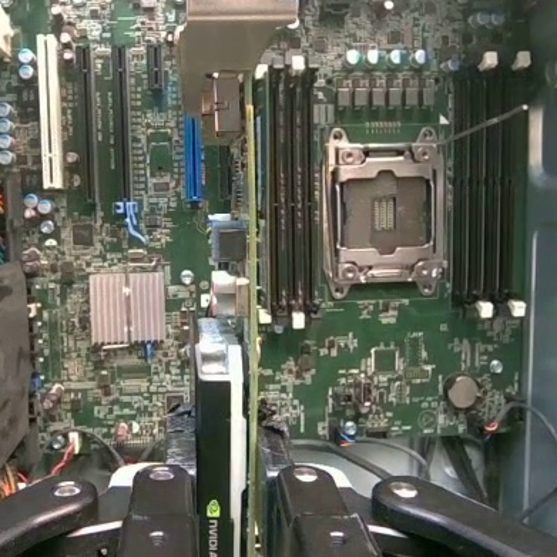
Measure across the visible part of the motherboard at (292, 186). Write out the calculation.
Actual size ≈ 30.3 cm
Edges: (22, 200), (522, 175)
Size in pixels = √((522 − 22)² + (200 − 175)²) = 501 px
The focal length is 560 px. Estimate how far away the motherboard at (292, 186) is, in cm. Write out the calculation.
Distance from the camera = focal length × actual size ÷ size in pixels = 560 × 30.3 ÷ 501 = 33.9 cm
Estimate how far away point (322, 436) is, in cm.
35.3
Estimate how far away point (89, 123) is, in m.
0.33
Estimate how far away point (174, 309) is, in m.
0.34
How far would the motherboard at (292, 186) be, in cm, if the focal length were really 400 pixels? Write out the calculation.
Distance from the camera = focal length × actual size ÷ size in pixels = 400 × 30.3 ÷ 501 = 24.2 cm
